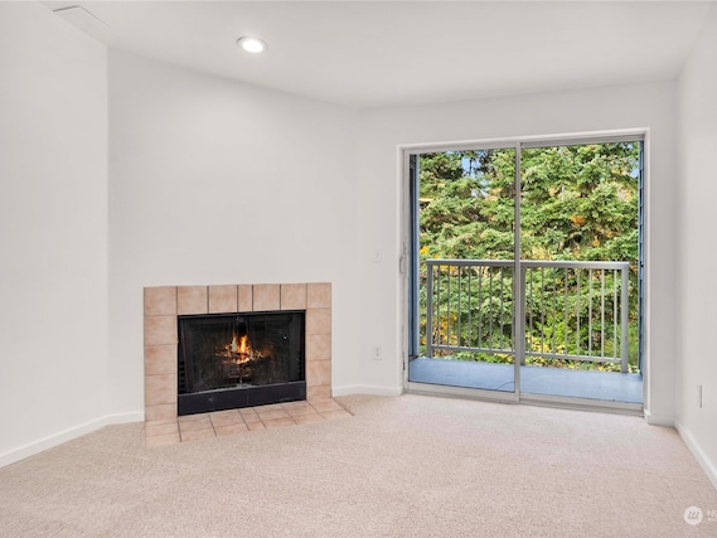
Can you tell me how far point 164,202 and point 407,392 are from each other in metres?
2.13

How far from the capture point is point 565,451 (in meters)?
2.53

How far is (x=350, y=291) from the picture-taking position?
3658mm

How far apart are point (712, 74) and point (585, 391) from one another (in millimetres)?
2329

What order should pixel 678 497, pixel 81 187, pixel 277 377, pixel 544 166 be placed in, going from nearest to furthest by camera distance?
1. pixel 678 497
2. pixel 81 187
3. pixel 277 377
4. pixel 544 166

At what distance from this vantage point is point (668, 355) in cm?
296

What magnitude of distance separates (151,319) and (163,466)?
98 cm

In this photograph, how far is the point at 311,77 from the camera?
3.11m

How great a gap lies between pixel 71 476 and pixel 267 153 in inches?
84.2

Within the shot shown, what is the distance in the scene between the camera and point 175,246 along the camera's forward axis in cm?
309

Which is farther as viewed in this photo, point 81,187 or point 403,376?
point 403,376

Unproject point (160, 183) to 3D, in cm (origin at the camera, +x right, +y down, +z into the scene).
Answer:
(-119, -52, 304)

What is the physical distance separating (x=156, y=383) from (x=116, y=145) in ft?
4.69

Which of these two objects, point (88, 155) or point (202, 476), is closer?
point (202, 476)

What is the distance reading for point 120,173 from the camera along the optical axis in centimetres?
294

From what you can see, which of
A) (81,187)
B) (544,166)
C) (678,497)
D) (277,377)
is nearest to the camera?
(678,497)

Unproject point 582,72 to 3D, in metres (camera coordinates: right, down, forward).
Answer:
(1.32, -1.16, 2.89)

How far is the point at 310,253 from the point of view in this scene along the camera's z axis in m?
3.51

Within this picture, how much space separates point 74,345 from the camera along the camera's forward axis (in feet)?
8.97

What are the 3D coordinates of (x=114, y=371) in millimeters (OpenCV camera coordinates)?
(-1425, 596, 2952)

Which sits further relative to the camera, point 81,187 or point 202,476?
point 81,187

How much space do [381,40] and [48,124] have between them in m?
1.74

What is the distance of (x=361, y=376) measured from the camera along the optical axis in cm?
368
